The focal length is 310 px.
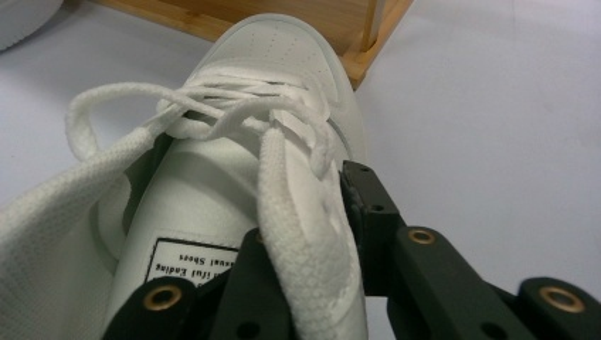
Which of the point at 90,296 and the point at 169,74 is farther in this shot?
the point at 169,74

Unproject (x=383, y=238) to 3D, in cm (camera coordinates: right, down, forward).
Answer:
(2.2, 1.7, 7.9)

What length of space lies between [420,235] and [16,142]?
25.9 centimetres

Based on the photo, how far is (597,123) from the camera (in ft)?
0.678

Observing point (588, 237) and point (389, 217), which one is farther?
point (588, 237)

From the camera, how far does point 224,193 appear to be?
4.06 inches

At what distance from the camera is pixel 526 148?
19.6 cm

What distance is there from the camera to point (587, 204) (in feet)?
0.570

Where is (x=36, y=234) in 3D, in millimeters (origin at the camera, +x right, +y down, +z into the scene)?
(-61, 15, 70)

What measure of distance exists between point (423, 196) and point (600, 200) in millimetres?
101

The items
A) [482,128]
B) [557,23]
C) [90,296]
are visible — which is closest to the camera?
[90,296]

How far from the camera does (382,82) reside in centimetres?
23.2

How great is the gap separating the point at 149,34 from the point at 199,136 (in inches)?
8.52

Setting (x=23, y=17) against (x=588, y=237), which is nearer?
(x=588, y=237)

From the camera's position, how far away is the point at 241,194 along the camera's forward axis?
103mm

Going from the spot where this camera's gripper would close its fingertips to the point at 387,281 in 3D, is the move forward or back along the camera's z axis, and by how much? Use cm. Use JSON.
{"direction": "back", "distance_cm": 3.4}

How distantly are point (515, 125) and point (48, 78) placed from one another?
34.9cm

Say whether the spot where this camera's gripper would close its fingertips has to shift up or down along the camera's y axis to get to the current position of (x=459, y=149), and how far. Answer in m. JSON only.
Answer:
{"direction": "up", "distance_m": 0.022}

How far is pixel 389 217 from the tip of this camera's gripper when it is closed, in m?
0.037

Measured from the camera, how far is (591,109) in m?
0.214

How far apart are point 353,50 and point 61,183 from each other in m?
0.216

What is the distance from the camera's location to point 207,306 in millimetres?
63

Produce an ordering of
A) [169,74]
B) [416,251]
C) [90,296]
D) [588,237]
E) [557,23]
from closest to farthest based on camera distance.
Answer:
1. [416,251]
2. [90,296]
3. [588,237]
4. [169,74]
5. [557,23]

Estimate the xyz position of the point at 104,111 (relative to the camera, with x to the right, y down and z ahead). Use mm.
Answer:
(-141, -43, 221)

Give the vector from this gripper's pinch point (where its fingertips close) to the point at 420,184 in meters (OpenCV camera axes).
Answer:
(0.063, 0.000, 0.070)

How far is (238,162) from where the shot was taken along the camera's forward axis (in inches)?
4.29

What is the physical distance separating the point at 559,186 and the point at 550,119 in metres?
0.056
